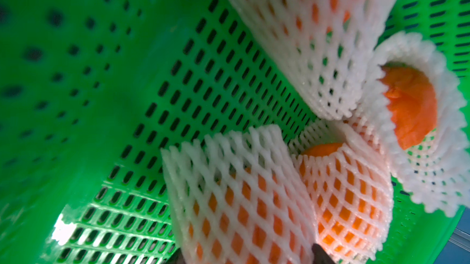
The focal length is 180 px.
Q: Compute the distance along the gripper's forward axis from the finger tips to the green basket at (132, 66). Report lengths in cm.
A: The green basket: 2cm.
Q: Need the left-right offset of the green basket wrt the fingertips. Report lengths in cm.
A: Roughly 5cm to the left for the green basket.
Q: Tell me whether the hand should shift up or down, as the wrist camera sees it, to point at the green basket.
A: Go up.
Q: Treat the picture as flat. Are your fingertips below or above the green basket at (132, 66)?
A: In the picture, the fingertips are below the green basket at (132, 66).
